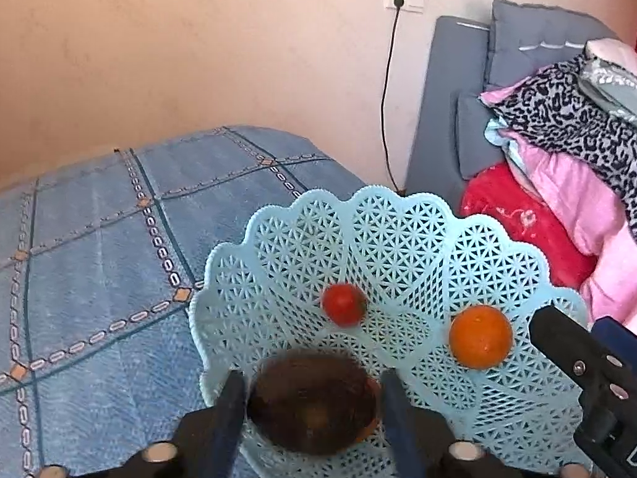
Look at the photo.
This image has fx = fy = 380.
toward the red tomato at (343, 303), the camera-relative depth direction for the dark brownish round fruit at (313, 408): farther
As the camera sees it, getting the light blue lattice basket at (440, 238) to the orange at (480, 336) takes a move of 0.5 centimeters to the right, 6.0 centimeters down and 5.4 centimeters back.
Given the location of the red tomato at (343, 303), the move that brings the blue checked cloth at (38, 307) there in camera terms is 21.6 centimeters to the right, 0.6 centimeters up and 0.1 centimeters back.
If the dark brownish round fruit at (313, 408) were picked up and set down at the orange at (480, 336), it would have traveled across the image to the right.
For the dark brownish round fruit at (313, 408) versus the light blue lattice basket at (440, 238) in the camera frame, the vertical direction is down.
